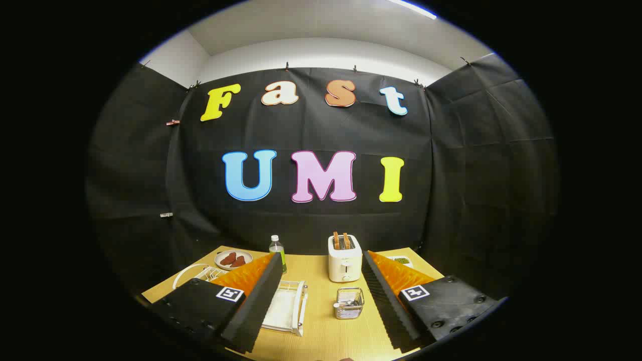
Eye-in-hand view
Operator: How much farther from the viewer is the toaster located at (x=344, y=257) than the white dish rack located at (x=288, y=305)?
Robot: It's 13.6 centimetres farther away.
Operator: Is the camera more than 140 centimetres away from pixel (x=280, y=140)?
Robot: no
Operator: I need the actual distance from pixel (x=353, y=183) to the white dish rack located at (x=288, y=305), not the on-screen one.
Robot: approx 72.3 centimetres
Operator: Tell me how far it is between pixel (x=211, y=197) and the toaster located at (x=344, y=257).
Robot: About 79.5 centimetres, straight-line.
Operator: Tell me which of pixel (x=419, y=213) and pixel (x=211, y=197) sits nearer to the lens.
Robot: Looks like pixel (x=211, y=197).
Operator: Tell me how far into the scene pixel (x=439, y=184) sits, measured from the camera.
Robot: Roughly 89.6 centimetres from the viewpoint.
